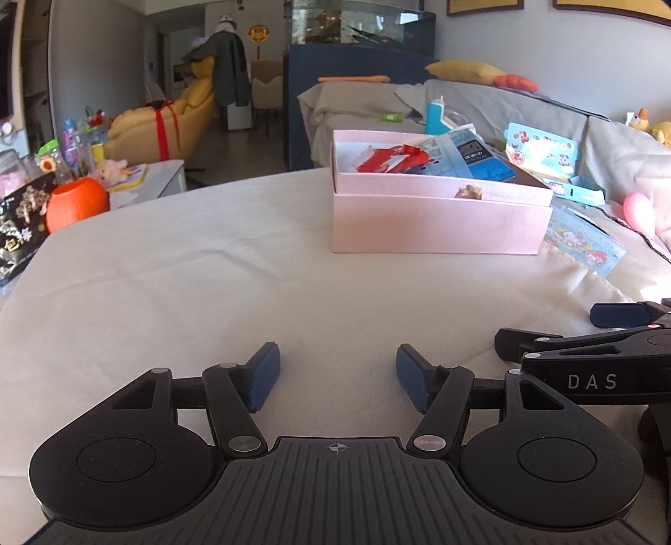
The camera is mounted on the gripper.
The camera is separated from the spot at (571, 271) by 0.236 m.
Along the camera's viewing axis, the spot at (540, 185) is 0.242 m out.
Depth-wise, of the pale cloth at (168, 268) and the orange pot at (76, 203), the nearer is the pale cloth.
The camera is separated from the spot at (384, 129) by 1.237 m.
